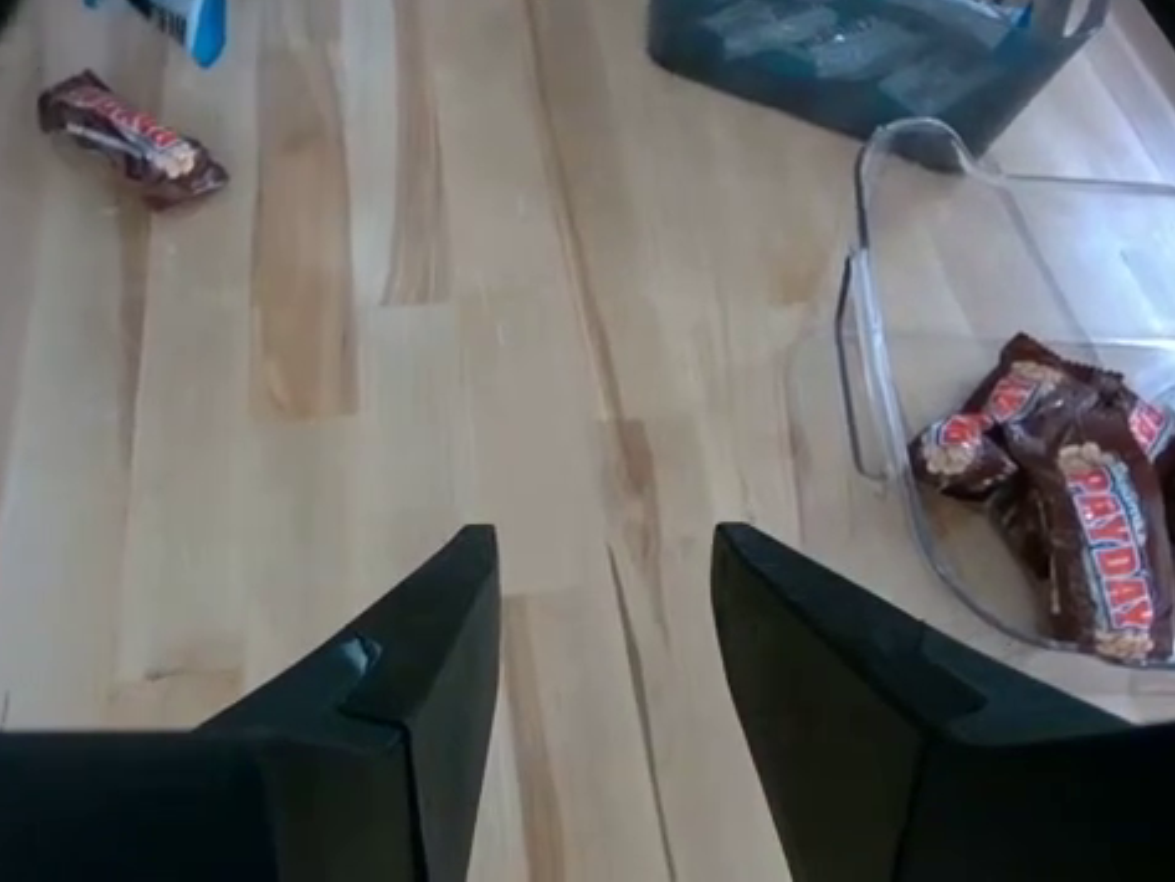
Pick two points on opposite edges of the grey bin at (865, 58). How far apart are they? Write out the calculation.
Real size ≈ 17.1 cm
Edges: (671, 70), (1057, 70)
Apparent size = 1057 - 671 = 386 px
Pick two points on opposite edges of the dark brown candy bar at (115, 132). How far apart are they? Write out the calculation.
Real size ≈ 8.6 cm
Edges: (52, 88), (204, 195)
Apparent size = sqrt((204 - 52)^2 + (195 - 88)^2) = 186 px
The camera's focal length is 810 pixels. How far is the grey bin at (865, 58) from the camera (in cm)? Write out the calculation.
Distance from the camera = focal length * real size / apparent size = 810 * 17.1 / 386 = 35.9 cm
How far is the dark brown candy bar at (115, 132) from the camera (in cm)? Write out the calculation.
Distance from the camera = focal length * real size / apparent size = 810 * 8.6 / 186 = 37.5 cm
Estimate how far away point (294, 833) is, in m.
0.039
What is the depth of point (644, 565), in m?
0.299
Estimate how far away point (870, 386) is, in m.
0.338
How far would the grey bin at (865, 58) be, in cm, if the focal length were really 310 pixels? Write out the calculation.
Distance from the camera = focal length * real size / apparent size = 310 * 17.1 / 386 = 13.7 cm
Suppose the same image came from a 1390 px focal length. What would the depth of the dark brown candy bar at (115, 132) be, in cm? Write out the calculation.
Distance from the camera = focal length * real size / apparent size = 1390 * 8.6 / 186 = 64.3 cm
